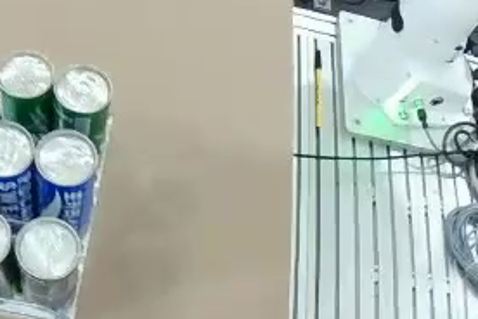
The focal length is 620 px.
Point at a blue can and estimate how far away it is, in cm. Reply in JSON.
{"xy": [66, 160], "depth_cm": 50.8}
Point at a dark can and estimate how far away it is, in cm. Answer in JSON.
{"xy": [82, 91], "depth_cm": 54.0}
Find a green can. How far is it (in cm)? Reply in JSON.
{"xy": [23, 73], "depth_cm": 54.0}
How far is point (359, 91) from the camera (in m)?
0.942
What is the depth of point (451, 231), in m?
0.851
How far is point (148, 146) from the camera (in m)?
0.692
